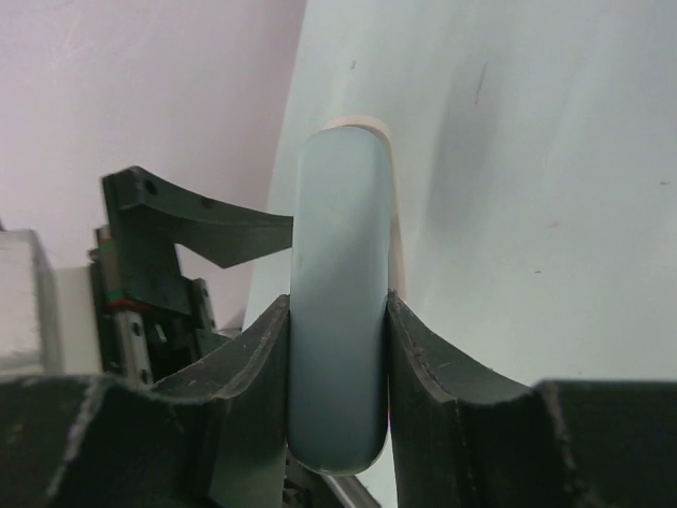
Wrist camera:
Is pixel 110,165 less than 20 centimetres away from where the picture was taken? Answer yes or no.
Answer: no
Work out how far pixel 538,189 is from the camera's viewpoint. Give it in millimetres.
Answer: Pixel 538,189 lies at roughly 231 millimetres from the camera.
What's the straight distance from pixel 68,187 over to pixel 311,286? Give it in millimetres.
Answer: The estimated distance from pixel 311,286 to pixel 68,187 is 384 millimetres.
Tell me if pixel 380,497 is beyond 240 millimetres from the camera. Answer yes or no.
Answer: yes
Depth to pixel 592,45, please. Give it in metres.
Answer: From the viewpoint of this photo, pixel 592,45 is 0.211 metres away.
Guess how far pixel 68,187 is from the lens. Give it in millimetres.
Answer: The distance between the lens and pixel 68,187 is 410 millimetres.
